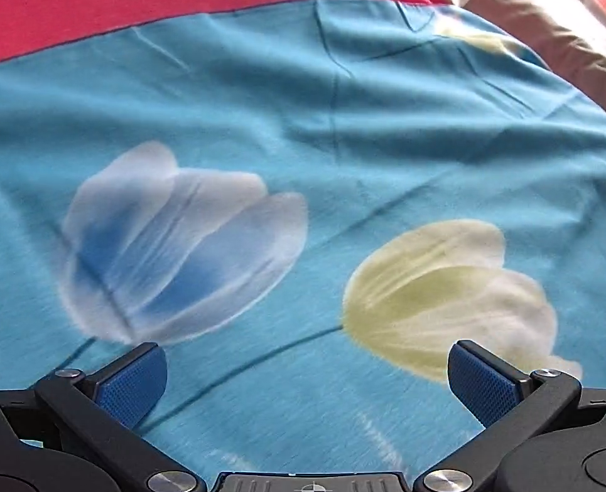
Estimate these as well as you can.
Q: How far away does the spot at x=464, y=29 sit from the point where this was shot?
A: 17.6 in
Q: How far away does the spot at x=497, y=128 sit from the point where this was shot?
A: 12.8 in
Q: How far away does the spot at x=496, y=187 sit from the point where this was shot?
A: 11.6 in
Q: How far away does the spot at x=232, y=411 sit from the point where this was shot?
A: 5.8 in
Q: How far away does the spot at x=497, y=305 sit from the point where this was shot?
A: 8.9 in
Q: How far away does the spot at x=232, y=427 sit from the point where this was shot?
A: 5.7 in
